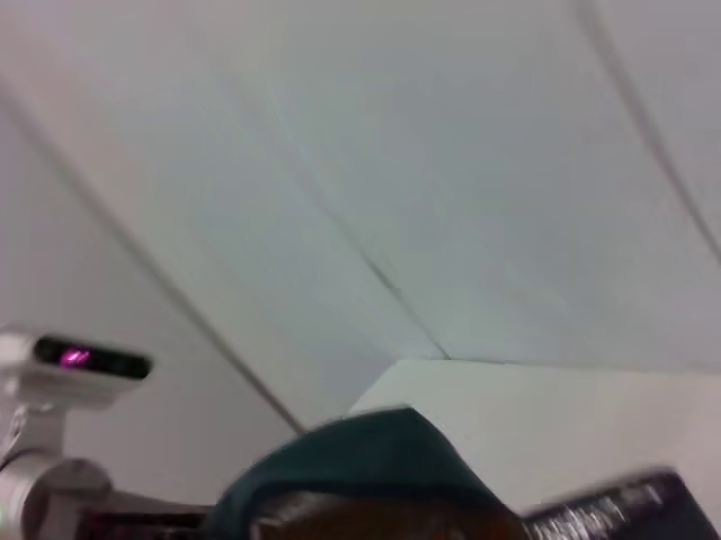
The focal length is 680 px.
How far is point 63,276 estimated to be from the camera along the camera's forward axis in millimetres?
1319

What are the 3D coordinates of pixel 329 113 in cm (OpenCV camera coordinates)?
(-3.4, -14.2, 60.7)

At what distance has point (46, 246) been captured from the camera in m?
1.308

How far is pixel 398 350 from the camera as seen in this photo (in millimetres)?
869

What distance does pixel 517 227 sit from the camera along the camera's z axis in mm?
549

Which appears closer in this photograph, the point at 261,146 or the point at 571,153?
the point at 571,153

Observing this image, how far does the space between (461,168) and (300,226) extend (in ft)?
0.997

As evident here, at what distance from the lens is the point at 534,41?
41.7 cm

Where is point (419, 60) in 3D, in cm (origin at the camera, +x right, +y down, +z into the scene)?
(3.7, -15.2, 49.1)

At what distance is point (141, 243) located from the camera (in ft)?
4.409

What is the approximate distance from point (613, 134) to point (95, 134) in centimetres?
90.4

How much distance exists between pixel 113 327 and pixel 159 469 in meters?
0.304

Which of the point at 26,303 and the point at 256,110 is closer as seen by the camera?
the point at 256,110

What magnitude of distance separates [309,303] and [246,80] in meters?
0.371

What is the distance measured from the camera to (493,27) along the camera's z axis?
429 millimetres

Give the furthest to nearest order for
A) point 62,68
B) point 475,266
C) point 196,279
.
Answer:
1. point 196,279
2. point 62,68
3. point 475,266

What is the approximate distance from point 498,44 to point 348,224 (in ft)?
1.049

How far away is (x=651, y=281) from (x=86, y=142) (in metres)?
0.975

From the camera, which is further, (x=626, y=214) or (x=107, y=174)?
(x=107, y=174)

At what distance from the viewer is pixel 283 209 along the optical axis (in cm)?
80.1

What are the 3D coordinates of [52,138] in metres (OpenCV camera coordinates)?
(-0.579, -0.245, 1.263)

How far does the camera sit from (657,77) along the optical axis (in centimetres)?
38.1

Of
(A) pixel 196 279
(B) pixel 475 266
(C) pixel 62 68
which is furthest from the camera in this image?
(A) pixel 196 279
